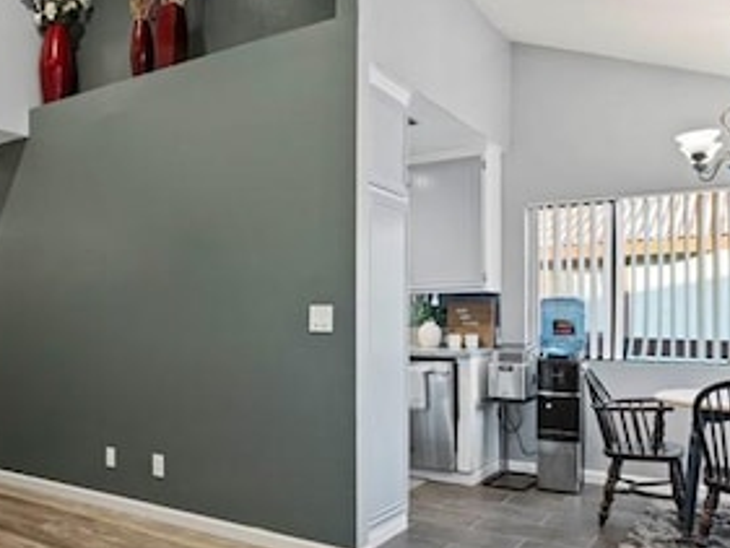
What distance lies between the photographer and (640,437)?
4.29 m

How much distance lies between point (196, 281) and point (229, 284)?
0.79 feet

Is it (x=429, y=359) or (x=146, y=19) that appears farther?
(x=429, y=359)

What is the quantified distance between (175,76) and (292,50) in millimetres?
819

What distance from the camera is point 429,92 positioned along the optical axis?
4.45 meters

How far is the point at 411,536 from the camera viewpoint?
3976mm

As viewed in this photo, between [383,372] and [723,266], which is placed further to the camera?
[723,266]

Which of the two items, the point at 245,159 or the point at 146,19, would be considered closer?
the point at 245,159

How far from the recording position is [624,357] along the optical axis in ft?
18.6

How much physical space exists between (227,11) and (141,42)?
61cm

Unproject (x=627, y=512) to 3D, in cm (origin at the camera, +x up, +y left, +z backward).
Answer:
(-151, -159, -469)

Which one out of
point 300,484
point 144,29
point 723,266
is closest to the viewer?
point 300,484

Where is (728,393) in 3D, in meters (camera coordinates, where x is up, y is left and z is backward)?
(-0.63, -1.82, -3.98)

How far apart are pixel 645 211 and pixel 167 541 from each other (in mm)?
4116

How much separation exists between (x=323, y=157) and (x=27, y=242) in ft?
7.83

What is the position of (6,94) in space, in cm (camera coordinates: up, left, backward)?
(124, 250, -460)

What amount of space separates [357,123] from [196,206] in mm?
1085

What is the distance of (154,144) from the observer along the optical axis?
4171mm

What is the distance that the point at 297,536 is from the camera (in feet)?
11.8

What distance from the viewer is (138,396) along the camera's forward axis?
414cm

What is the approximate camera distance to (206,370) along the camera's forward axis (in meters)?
3.93

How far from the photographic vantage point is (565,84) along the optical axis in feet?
19.1

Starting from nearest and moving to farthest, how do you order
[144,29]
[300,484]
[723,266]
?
[300,484] < [144,29] < [723,266]
